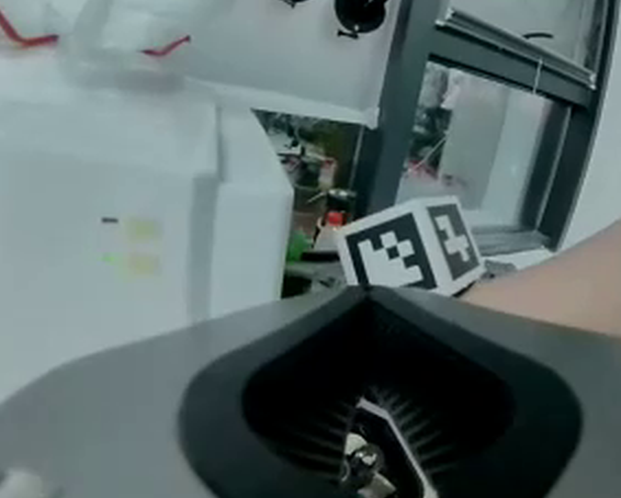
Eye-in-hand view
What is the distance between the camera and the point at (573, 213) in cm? 108.2 centimeters
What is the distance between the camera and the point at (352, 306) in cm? 10.5 centimeters
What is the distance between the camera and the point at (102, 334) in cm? 11.6 centimeters
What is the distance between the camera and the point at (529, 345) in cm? 7.3 centimeters
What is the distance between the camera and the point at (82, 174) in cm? 8.8 centimeters
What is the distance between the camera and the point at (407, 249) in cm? 20.8 centimeters
